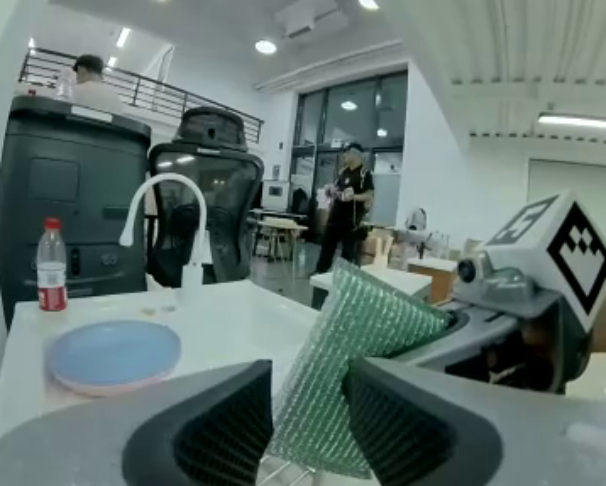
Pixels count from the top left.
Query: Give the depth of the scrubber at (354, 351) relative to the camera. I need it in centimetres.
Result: That's 14 centimetres.
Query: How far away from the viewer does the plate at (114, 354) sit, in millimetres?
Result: I'd estimate 427 millimetres.
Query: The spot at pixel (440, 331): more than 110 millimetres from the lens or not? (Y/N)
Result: Y
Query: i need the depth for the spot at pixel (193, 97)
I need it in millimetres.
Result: Its depth is about 5495 millimetres.
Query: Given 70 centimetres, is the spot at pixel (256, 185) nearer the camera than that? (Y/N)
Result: N
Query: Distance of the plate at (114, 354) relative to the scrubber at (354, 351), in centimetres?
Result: Around 52 centimetres.
